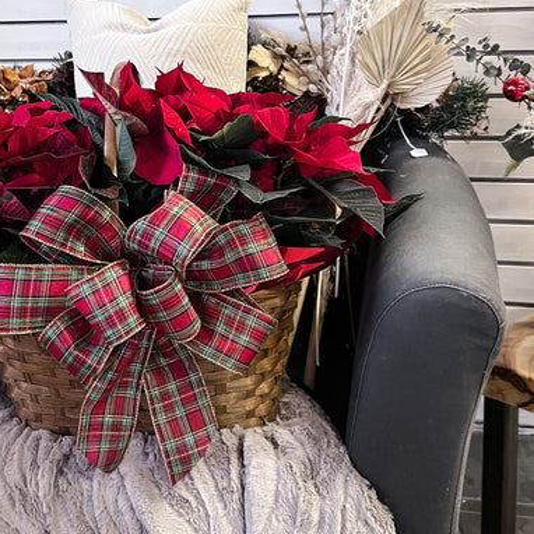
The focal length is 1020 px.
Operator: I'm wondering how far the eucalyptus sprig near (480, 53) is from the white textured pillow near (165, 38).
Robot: Close to 52 centimeters.
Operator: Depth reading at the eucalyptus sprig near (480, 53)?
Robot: Its depth is about 165 centimeters.
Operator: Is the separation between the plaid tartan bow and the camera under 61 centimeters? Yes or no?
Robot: no
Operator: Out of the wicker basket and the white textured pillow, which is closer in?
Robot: The wicker basket is closer.
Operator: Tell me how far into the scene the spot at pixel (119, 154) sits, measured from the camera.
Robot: Roughly 123 centimeters from the viewpoint.
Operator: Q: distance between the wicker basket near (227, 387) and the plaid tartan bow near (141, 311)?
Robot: I'd say 19 centimeters.
